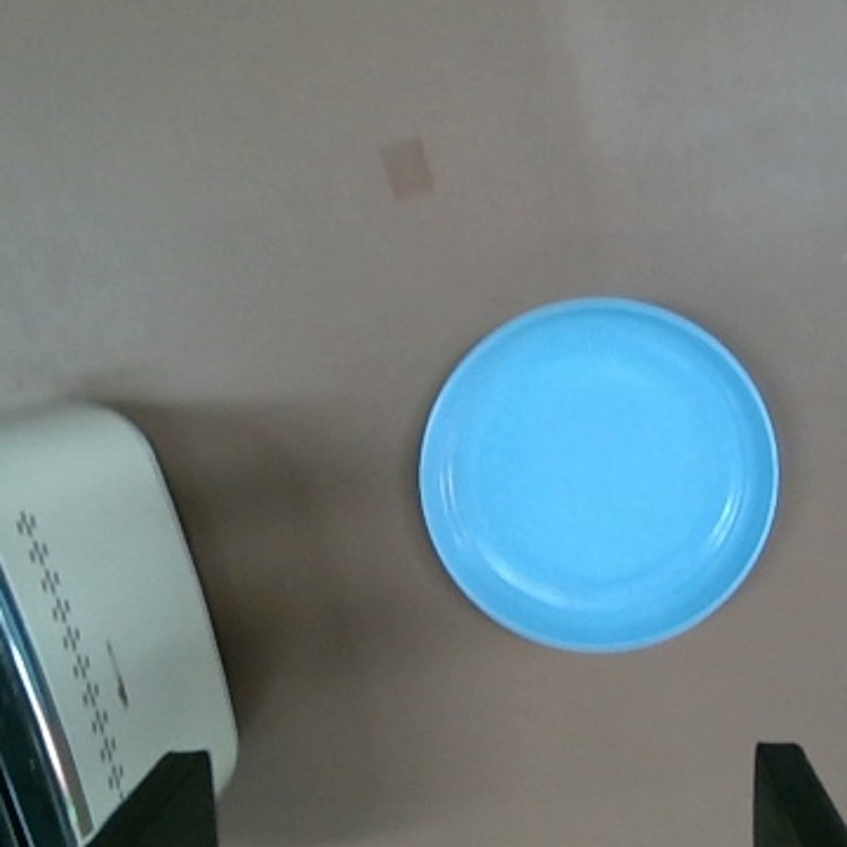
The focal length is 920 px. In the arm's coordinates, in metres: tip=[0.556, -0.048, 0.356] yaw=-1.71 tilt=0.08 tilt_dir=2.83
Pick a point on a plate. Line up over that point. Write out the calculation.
Plate: at (601, 441)
Going straight down, the gripper lands at: (538, 427)
Offset right in the image ≈ 0.035 m
Offset up in the image ≈ -0.008 m
Image right, in the arm's axes = (cos(yaw), sin(yaw)) = (cos(-1.71), sin(-1.71)) = (-0.139, -0.990)
Image up, in the arm's axes = (-sin(yaw), cos(yaw)) = (0.990, -0.139)
Move = offset right × image right + offset up × image up = 0.035 × (-0.139, -0.990) + (-0.008) × (0.990, -0.139) = (-0.013, -0.034) m
New position = tip + move = (0.556, -0.048) + (-0.013, -0.034) = (0.543, -0.082) m
Distance to move = √((-0.013)² + (-0.034)²) = 0.036 m
Lined up already (within 0.02 m)? 0.036 ≥ 0.02, so no
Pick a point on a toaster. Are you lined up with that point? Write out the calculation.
Toaster: at (1, 629)
Going straight down, the gripper lands at: (538, 427)
Offset right in the image ≈ -0.209 m
Offset up in the image ≈ -0.046 m
Image right, in the arm's axes = (cos(yaw), sin(yaw)) = (cos(-1.71), sin(-1.71)) = (-0.139, -0.990)
Image up, in the arm's axes = (-sin(yaw), cos(yaw)) = (0.990, -0.139)
Move = offset right × image right + offset up × image up = -0.209 × (-0.139, -0.990) + (-0.046) × (0.990, -0.139) = (-0.016, 0.213) m
New position = tip + move = (0.556, -0.048) + (-0.016, 0.213) = (0.540, 0.165) m
Distance to move = √((-0.016)² + 0.213²) = 0.214 m
Lined up (within 0.02 m)? 0.214 ≥ 0.02, so no
